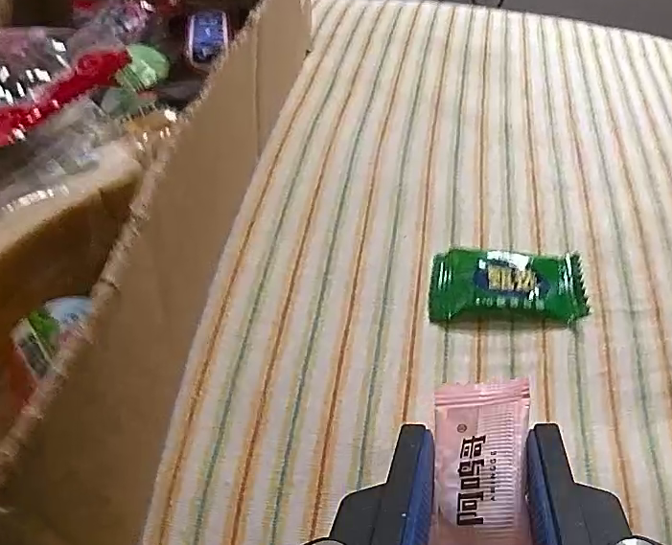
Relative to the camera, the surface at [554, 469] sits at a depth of 10 cm.
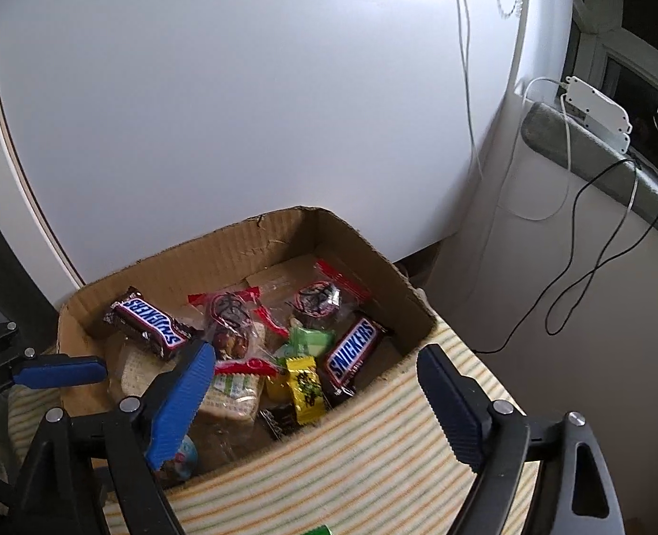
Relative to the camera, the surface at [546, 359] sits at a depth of 44 cm.
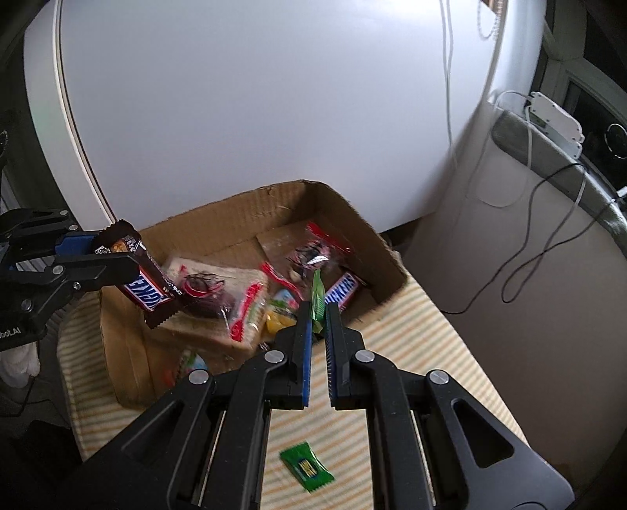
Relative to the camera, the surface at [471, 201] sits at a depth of 45 cm.
